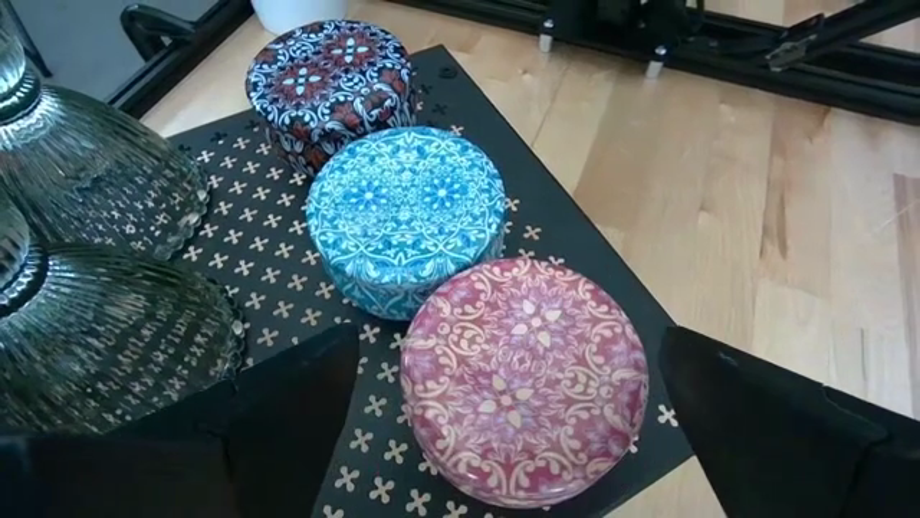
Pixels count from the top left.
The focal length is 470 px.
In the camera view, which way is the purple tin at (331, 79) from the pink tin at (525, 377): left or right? Left.
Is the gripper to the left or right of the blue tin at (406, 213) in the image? Right.
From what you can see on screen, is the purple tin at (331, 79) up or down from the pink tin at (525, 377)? Up.
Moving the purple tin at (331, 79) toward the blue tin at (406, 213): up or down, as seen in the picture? Down.
